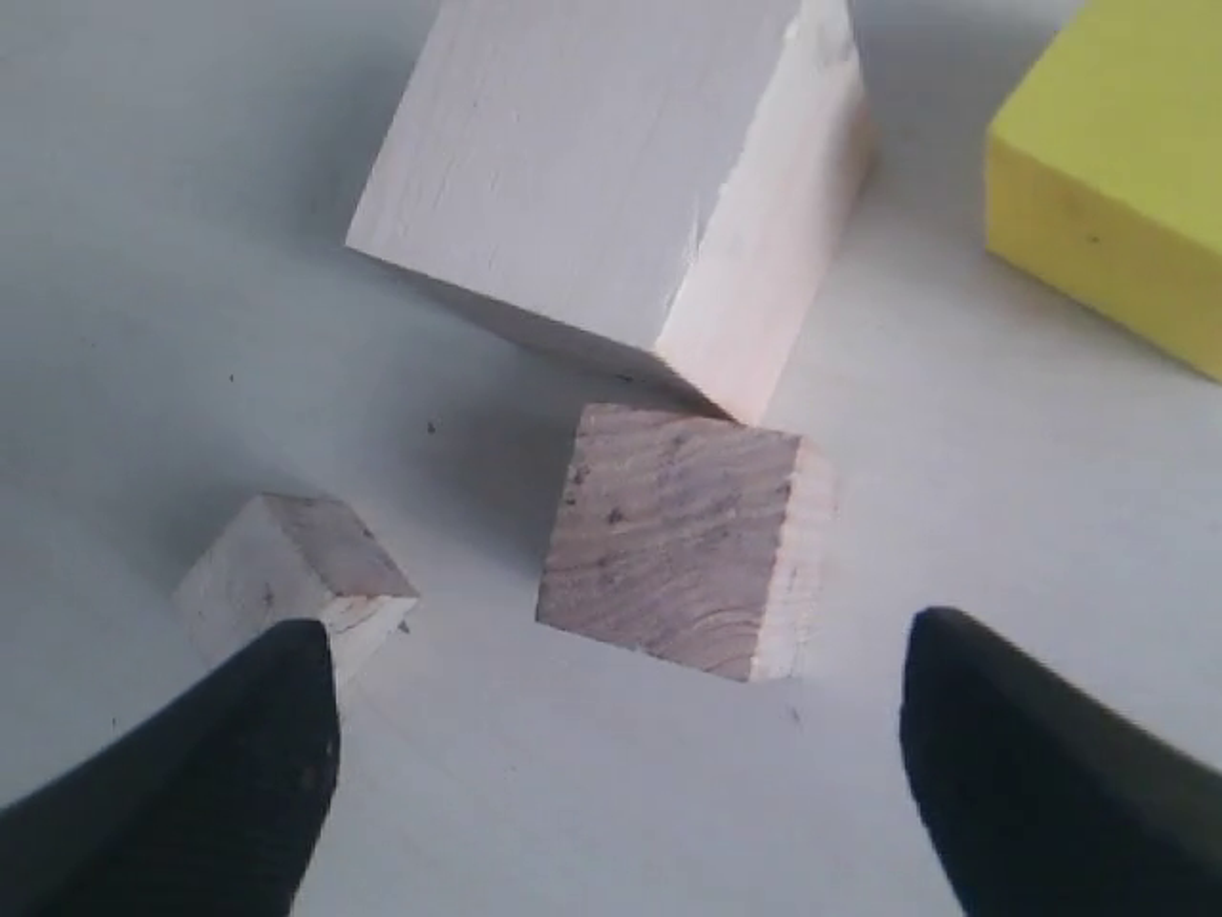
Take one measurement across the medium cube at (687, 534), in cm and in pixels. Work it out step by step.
Actual size ≈ 4.9 cm
Opposite edges: (662, 657), (712, 418)
Size in pixels = √((712 − 662)² + (657 − 418)²) = 244 px
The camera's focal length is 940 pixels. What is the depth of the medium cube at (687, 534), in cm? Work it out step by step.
Distance from the camera = focal length × actual size ÷ size in pixels = 940 × 4.9 ÷ 244 = 18.9 cm
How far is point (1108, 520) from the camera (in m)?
0.210
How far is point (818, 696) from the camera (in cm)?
22.5
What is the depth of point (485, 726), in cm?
25.5
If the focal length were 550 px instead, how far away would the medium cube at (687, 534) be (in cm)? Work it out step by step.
Distance from the camera = focal length × actual size ÷ size in pixels = 550 × 4.9 ÷ 244 = 11.0 cm
